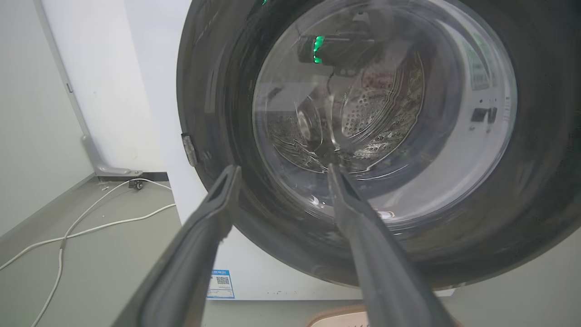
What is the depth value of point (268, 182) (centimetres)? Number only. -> 36.9
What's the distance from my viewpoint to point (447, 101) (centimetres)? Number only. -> 34.1
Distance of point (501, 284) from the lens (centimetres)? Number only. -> 57.9
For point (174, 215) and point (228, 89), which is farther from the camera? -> point (174, 215)
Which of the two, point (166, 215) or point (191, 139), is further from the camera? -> point (166, 215)
